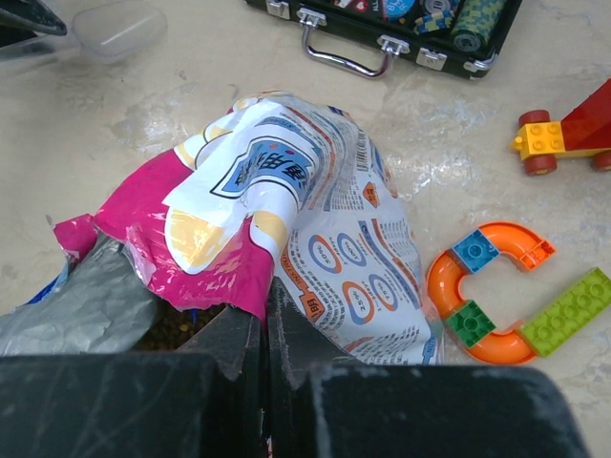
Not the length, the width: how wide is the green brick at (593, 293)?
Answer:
0.032 metres
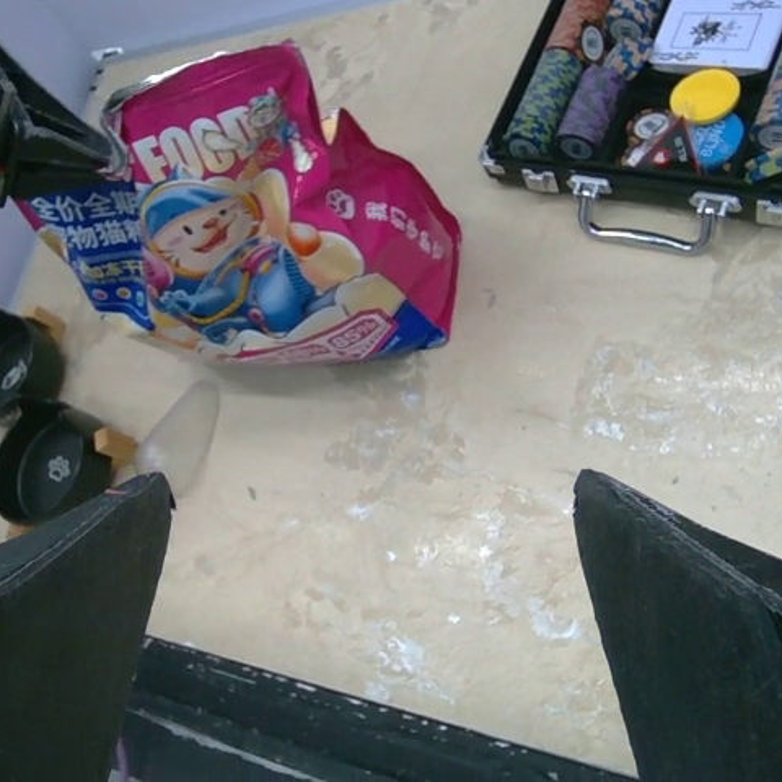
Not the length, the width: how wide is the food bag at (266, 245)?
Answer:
0.259 metres
